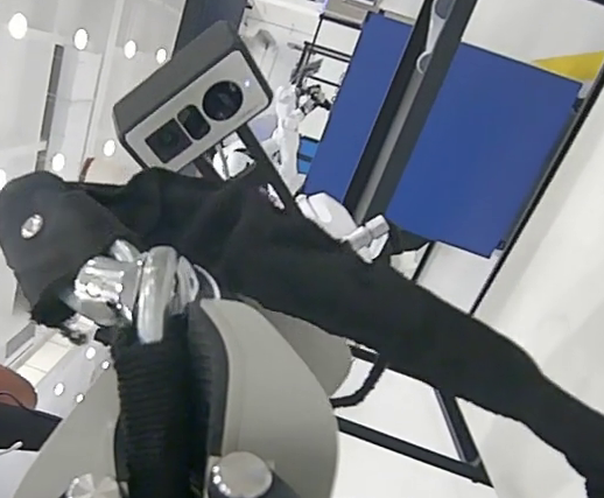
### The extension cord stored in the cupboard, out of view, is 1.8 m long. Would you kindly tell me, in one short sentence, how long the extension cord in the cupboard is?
The extension cord is 1.8 m long.

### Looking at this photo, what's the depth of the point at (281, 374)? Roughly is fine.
10 cm

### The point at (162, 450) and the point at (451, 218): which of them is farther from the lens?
The point at (451, 218)

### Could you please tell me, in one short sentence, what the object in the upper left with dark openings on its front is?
It is a grey and black boxy device that looks like a camera.

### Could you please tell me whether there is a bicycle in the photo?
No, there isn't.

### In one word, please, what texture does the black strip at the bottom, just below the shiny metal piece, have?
Ribbed

